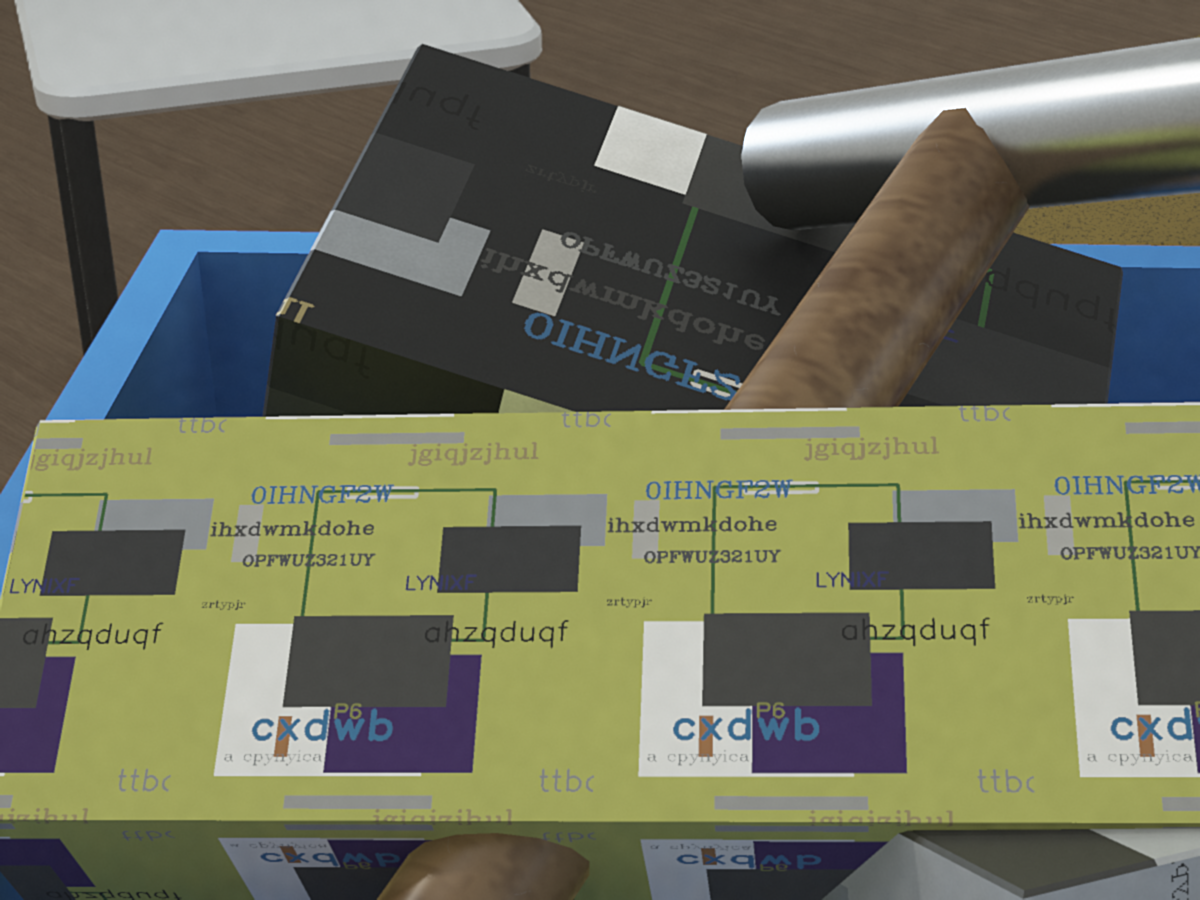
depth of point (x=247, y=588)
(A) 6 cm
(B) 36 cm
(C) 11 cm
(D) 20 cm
(B)
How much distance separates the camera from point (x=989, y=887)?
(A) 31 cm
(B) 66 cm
(A)
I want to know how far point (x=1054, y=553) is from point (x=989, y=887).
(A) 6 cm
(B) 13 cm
(A)
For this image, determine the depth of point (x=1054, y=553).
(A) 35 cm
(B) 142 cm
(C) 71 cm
(A)
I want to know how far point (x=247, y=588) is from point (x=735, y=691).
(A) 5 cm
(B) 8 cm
(B)
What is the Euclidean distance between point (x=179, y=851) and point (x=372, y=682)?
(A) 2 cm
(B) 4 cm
(B)
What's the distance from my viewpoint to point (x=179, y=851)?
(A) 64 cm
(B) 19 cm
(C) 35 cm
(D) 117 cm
(C)
